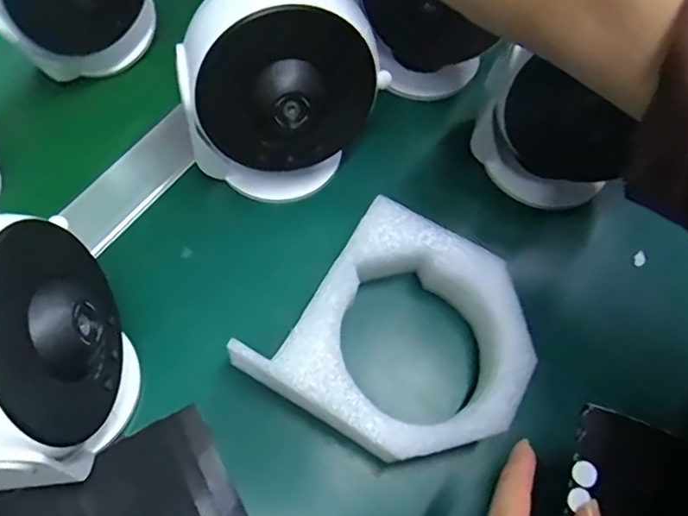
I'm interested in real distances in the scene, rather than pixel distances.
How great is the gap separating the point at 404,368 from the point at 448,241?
0.255 ft

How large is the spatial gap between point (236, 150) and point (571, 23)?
0.580 ft

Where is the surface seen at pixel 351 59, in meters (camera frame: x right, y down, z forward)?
(0.004, -0.103, 0.291)

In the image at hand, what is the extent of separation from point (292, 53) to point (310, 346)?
15.0cm

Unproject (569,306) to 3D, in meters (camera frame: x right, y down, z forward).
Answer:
(0.156, 0.034, 0.400)

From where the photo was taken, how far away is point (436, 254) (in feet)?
1.04

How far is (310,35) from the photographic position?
276mm

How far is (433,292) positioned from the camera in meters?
0.34

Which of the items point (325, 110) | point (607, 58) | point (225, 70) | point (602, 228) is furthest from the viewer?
point (602, 228)

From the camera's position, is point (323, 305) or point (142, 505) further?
point (142, 505)

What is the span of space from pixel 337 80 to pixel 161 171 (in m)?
0.18

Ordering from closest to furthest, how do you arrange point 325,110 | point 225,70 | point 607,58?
point 607,58
point 225,70
point 325,110

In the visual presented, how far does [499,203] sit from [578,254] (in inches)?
2.46

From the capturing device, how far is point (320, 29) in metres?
0.28

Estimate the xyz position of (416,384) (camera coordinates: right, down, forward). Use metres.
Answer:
(0.041, 0.072, 0.323)

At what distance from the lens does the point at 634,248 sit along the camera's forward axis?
371mm

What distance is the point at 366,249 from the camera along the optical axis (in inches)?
12.20

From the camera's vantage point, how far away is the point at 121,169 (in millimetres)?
400

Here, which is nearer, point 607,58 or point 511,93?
point 607,58

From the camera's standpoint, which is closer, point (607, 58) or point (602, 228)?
point (607, 58)

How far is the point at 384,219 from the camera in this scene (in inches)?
12.61

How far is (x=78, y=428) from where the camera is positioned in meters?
0.23

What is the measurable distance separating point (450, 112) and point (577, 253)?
13.1cm
